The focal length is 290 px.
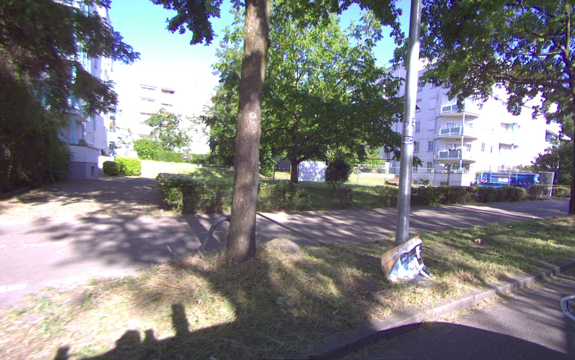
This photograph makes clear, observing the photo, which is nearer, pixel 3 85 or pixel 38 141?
pixel 3 85

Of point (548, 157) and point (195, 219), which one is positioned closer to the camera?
point (195, 219)

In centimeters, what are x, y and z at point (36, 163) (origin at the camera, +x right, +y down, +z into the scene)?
(-928, -66, 1081)

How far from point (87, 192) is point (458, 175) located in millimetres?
36702

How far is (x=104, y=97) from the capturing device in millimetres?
8974

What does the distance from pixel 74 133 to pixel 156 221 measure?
54.4ft

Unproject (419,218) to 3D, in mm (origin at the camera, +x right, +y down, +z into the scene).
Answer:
(4228, 1124, 9608)

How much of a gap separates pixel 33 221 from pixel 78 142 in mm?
11985

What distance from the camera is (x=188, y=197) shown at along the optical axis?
8.15 meters

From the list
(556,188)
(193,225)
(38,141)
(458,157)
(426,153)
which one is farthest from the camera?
(426,153)

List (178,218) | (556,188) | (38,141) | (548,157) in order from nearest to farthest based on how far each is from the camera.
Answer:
(178,218)
(38,141)
(556,188)
(548,157)

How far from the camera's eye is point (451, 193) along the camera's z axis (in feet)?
49.1

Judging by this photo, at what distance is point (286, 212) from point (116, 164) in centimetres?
1892

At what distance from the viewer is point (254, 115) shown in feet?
11.9

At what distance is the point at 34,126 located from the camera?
8767 millimetres

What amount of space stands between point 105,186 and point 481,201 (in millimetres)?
18774

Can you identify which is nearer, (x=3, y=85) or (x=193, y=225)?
(x=193, y=225)

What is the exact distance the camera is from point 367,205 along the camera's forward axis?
478 inches

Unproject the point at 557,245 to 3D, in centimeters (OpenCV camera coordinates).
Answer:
(598, 136, 657)

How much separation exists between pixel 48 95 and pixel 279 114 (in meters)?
7.02

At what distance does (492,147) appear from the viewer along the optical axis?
40.0 metres

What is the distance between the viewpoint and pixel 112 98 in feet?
30.4

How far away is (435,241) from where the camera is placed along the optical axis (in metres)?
6.48
